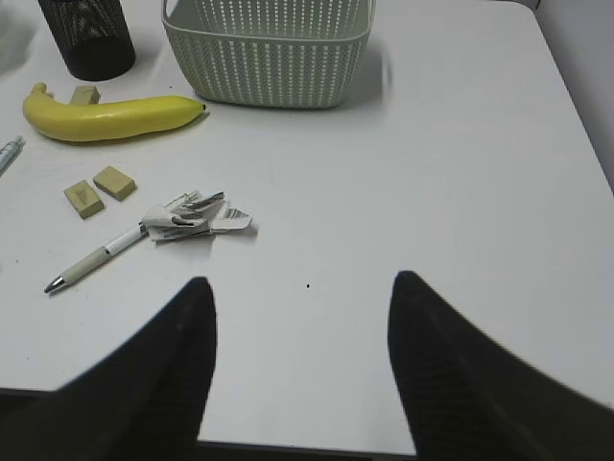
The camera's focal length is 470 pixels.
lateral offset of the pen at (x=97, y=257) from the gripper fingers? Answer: Roughly 165 mm left.
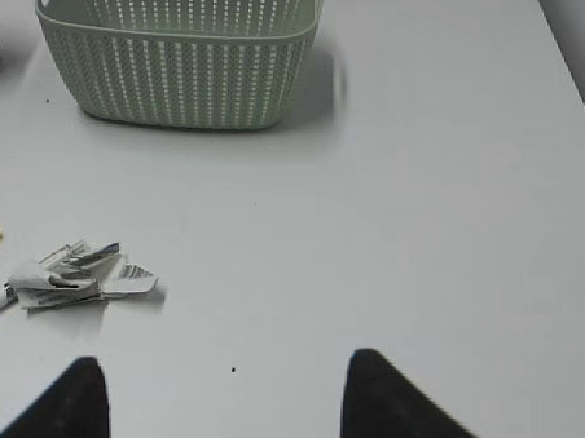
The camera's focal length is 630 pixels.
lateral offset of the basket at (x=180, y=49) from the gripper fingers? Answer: Roughly 26 mm left.
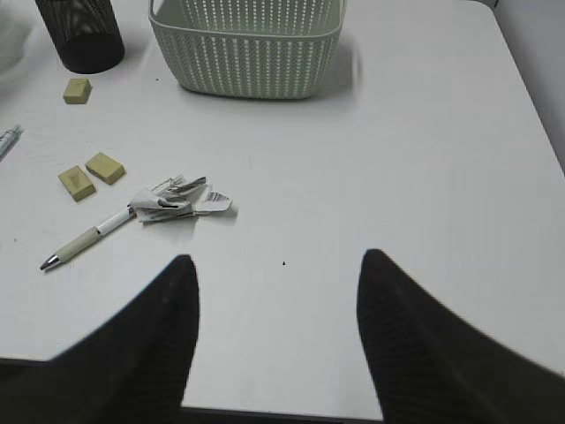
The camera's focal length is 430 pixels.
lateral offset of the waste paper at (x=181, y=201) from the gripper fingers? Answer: Roughly 89 mm left.
